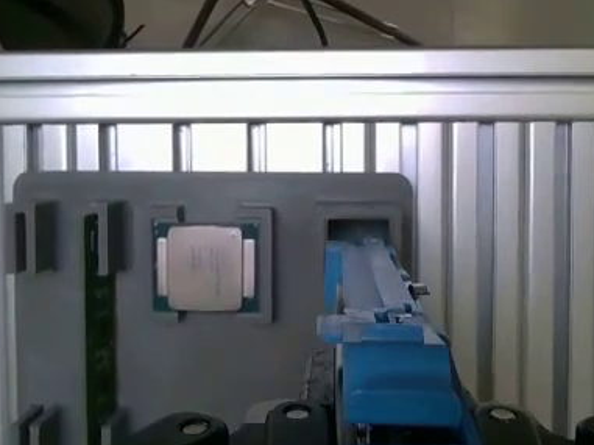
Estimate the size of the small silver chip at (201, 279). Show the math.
Real size ≈ 4.1 cm
Endpoints: (201, 227), (201, 311)
Size in the image = 311 − 227 = 84 px
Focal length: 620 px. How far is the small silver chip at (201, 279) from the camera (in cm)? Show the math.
Depth = focal length × real size / size in the image = 620 × 4.1 / 84 = 30.3 cm
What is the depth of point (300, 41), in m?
1.078
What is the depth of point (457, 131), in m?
0.321
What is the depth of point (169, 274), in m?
0.302
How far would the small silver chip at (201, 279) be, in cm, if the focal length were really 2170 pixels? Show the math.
Depth = focal length × real size / size in the image = 2170 × 4.1 / 84 = 105.9 cm
